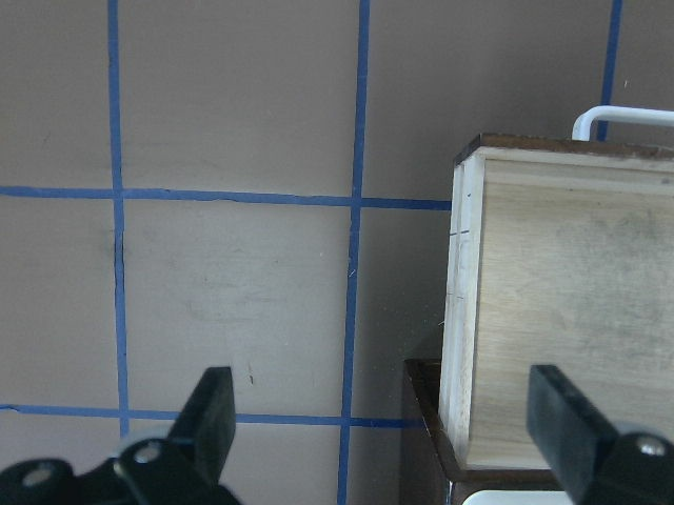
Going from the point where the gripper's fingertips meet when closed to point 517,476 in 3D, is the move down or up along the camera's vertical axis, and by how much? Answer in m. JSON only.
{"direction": "down", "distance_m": 0.105}

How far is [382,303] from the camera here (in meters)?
0.51

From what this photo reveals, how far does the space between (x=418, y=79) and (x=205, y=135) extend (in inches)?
8.49

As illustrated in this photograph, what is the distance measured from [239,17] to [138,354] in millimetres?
357

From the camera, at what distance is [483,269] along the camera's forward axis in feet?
1.31

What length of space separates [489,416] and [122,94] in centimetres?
44.8

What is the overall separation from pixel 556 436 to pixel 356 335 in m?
0.40

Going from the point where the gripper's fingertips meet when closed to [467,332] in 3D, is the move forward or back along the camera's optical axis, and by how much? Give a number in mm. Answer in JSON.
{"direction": "forward", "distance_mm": 196}

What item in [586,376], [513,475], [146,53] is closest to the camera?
[513,475]

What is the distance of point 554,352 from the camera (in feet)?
1.30

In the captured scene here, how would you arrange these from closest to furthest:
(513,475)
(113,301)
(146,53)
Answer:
(513,475) < (146,53) < (113,301)

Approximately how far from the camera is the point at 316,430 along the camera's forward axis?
534mm

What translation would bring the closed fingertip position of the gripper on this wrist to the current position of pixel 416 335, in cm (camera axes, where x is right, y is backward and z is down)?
(6.3, -35.8, 5.0)

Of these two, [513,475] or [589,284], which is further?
[589,284]

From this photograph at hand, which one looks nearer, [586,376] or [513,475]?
[513,475]

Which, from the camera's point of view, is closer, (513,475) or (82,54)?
(513,475)

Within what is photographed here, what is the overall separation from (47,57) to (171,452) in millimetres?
508

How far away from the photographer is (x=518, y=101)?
0.48 metres

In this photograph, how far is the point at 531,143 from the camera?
0.33 m

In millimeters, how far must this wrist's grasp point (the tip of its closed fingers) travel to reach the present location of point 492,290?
262

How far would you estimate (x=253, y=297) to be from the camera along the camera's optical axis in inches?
20.13

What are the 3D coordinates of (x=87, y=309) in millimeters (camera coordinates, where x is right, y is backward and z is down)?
(-269, -513, 61)

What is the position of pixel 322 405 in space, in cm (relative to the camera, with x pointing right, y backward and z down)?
(-2.4, -53.0, 16.6)

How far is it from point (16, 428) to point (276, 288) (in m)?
0.33

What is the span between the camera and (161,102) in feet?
1.58

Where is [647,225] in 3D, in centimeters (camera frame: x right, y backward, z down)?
(24.6, -40.1, -2.1)

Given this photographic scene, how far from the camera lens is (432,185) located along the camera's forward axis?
0.49 meters
